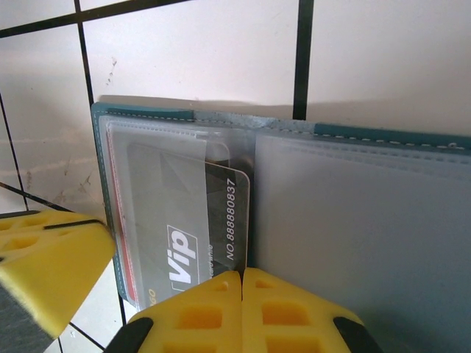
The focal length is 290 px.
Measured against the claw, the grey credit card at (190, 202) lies left.
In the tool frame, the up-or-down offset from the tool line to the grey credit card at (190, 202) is two centimetres up.
